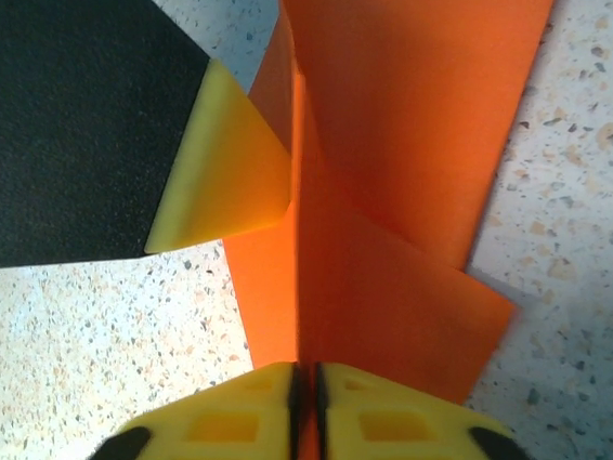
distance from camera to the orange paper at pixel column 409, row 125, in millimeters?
approx. 112 mm
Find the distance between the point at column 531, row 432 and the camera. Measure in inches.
approx. 3.4 in
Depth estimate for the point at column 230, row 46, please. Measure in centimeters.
approx. 16.9 cm
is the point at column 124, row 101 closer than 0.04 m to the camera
no
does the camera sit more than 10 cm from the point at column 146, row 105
no
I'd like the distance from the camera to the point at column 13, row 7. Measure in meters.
approx. 0.061 m
